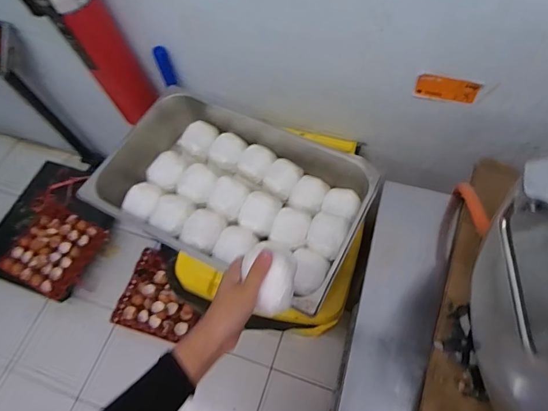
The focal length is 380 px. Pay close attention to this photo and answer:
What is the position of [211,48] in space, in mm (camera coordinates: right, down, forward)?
(-141, -362, 875)

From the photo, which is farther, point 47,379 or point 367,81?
point 47,379

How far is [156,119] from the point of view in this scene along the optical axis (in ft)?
2.82

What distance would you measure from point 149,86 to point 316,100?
465 millimetres

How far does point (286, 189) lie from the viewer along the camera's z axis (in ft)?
2.75

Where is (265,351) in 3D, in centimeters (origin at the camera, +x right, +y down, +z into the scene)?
(-2.7, 51.5, 136.8)

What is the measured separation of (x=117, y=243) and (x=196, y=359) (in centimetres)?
120.7

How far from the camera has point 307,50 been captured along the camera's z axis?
2.782ft

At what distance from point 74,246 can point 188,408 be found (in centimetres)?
72.6

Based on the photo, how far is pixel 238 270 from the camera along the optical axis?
507 mm

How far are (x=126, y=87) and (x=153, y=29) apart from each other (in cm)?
17.8

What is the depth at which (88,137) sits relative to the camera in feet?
5.35

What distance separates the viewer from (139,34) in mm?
917

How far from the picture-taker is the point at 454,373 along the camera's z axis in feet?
1.67

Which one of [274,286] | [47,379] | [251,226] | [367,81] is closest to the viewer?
[274,286]

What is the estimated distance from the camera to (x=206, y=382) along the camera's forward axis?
132.4cm

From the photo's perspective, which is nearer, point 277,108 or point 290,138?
point 290,138

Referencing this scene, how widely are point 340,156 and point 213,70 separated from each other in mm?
381

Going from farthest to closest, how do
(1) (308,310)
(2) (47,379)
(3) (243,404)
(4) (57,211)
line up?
(4) (57,211) → (2) (47,379) → (3) (243,404) → (1) (308,310)

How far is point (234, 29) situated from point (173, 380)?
69.9 cm

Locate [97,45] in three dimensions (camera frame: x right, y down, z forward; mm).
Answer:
(-396, -361, 869)

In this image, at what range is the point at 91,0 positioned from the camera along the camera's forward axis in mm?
801

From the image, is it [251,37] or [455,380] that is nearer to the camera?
[455,380]
